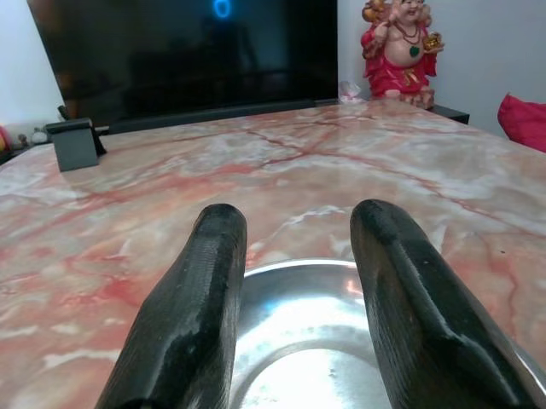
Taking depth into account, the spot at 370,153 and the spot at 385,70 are 0.97m apart.
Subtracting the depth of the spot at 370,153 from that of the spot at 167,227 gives -0.14m.
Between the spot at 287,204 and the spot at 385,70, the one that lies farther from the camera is the spot at 385,70.
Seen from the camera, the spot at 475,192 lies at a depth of 0.38m.
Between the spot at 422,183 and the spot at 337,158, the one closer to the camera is the spot at 422,183.
